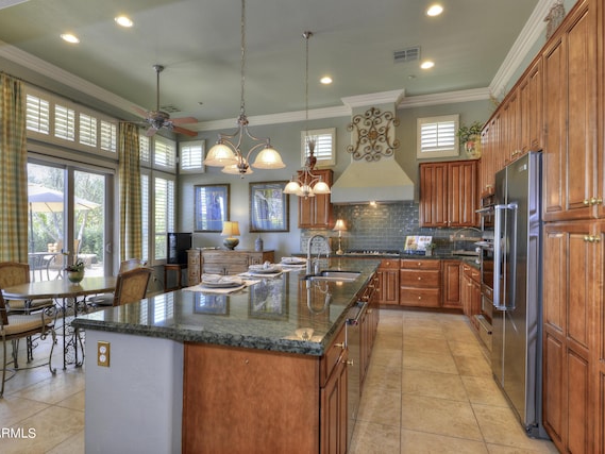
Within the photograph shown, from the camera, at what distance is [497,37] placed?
3768mm

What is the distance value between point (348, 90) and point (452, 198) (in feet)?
8.07

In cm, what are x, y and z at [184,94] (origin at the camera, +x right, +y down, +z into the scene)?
(-196, -221, 524)

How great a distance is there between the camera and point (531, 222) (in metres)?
2.11

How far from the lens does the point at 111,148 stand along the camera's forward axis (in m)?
5.33

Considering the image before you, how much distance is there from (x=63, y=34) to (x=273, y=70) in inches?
98.0

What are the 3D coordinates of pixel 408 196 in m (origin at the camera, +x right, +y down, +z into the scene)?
(1.72, -0.50, 5.12)

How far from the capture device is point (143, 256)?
5978 millimetres

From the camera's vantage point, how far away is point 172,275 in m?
6.41

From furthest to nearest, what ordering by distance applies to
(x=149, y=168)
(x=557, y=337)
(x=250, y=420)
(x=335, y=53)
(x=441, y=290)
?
1. (x=149, y=168)
2. (x=441, y=290)
3. (x=335, y=53)
4. (x=557, y=337)
5. (x=250, y=420)

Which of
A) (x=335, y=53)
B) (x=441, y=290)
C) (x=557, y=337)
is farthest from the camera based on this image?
(x=441, y=290)

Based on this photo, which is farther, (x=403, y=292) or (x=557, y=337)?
(x=403, y=292)

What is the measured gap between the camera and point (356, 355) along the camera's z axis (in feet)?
6.82

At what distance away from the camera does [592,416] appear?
1.55 m

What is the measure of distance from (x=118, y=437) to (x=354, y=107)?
18.0 ft

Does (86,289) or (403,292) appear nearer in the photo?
(86,289)

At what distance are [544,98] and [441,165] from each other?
10.6 feet

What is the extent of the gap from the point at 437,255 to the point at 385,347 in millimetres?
2318

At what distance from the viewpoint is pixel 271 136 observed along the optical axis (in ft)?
21.2

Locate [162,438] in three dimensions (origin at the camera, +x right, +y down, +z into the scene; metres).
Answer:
(-0.59, 0.90, 1.33)

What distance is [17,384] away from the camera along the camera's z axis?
2.67 m

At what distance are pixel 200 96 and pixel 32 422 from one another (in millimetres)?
4763

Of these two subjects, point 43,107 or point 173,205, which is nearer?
point 43,107
